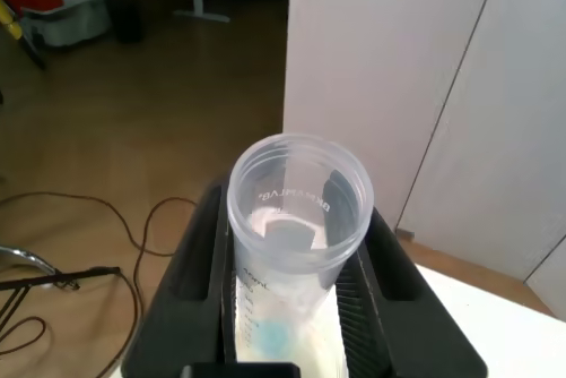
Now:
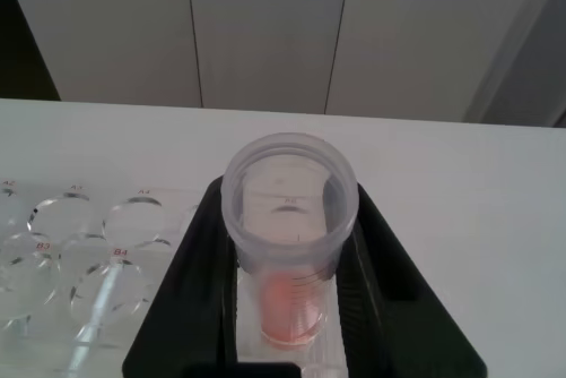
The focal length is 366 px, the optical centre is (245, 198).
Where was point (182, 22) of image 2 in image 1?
[427, 99]
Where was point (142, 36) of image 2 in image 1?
[379, 105]
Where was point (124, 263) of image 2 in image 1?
out of view
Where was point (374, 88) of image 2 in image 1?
out of view
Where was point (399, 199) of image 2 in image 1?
out of view
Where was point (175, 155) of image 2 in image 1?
out of view
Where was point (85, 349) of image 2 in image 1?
out of view
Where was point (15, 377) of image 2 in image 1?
out of view
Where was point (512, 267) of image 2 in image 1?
out of view
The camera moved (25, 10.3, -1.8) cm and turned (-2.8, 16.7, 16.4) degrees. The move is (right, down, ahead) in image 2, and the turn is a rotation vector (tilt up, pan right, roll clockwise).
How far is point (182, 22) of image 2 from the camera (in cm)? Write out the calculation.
In image 1: (427, 99)
Lens distortion: small
Corrected for the turn = (427, 99) rotated by (2.8, -16.7, -16.4) degrees = (277, 59)
Shift in x = 277 - 182 = 95 px
Pixels from centre = 277 - 245 = 32 px
Depth = (focal length * move right - pixels from centre * move ahead) / shift = (366 * 25 - 32 * (-1.8)) / 95 = (9150 - (-57.6)) / 95 = 9207.6 / 95 = 96.9 cm
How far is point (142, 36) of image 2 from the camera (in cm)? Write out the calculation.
In image 1: (379, 105)
Lens distortion: small
Corrected for the turn = (379, 105) rotated by (2.8, -16.7, -16.4) degrees = (237, 73)
Shift in x = 237 - 142 = 95 px
Pixels from centre = 237 - 245 = -8 px
Depth = (focal length * move right - pixels from centre * move ahead) / shift = (366 * 25 - (-8) * (-1.8)) / 95 = (9150 - 14.4) / 95 = 9135.6 / 95 = 96.2 cm
